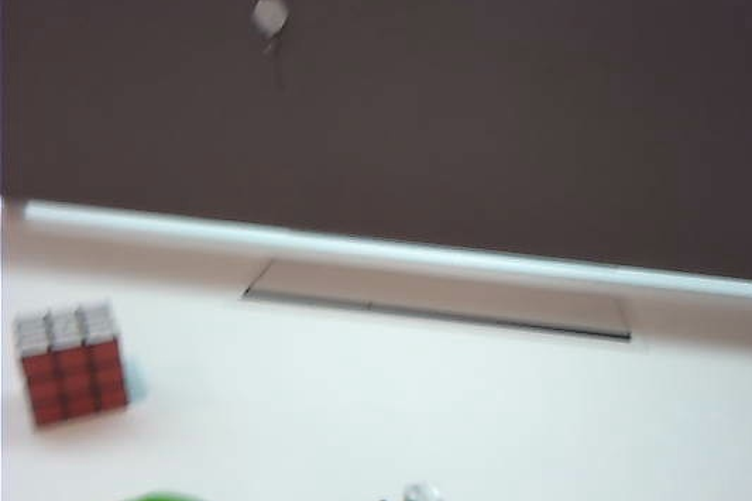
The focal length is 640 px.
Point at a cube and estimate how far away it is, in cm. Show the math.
Location: (67, 349)
Edges: (61, 314), (84, 416)
Apparent span = √((84 - 61)² + (416 - 314)²) = 105 px
True span ≈ 7.1 cm
Depth = focal length · true span / apparent span = 640 · 7.1 / 105 = 43.3 cm
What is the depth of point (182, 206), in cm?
71.6
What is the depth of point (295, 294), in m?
0.630
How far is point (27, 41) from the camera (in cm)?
64.8
